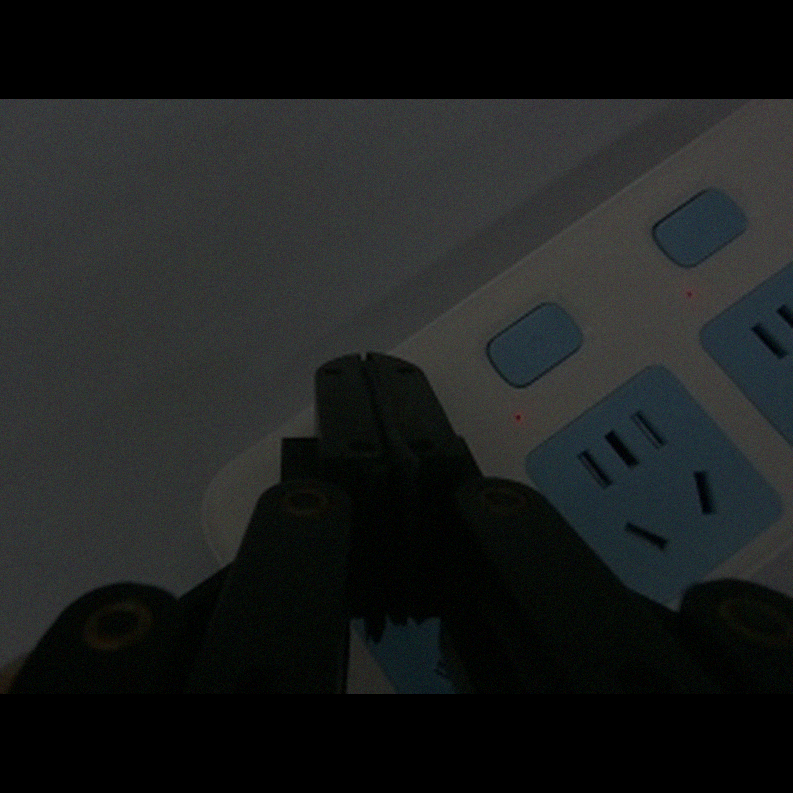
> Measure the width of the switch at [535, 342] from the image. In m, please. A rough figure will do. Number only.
0.01
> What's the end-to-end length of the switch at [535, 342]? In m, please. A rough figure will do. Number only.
0.02
